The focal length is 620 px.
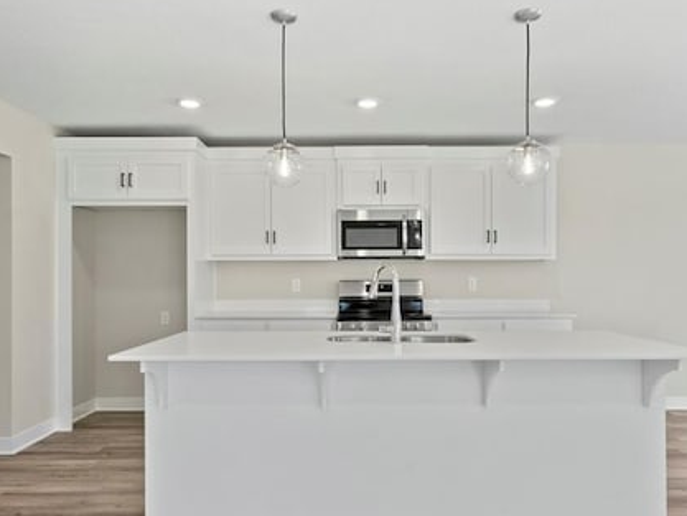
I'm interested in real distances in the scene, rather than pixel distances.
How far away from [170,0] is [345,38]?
0.81 m

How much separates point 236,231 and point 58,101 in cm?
157

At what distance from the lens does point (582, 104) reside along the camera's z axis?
4066 mm

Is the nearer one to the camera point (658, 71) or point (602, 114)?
point (658, 71)

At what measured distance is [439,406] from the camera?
2660 mm

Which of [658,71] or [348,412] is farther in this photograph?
[658,71]

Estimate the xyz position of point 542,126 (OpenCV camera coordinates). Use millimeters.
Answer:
(1493, -985, 4626)

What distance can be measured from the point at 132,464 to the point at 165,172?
6.91ft

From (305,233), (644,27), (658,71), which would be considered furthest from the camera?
(305,233)

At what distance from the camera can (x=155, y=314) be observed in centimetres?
531

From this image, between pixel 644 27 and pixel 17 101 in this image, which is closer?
pixel 644 27

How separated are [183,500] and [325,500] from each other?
2.01 ft

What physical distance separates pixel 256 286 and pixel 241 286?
0.13 m

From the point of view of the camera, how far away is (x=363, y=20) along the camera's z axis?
2.75 m

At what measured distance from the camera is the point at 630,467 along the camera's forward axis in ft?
8.61

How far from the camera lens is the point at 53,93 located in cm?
386

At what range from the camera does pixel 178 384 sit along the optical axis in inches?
105

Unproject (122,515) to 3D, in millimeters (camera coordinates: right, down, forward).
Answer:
(-1081, 1259, 2999)

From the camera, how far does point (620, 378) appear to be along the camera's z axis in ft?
8.67

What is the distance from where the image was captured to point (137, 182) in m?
4.67

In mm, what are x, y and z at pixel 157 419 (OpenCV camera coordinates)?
(-808, 702, 2667)

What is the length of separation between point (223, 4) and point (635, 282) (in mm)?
4159

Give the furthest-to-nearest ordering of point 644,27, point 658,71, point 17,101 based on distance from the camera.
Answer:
point 17,101, point 658,71, point 644,27
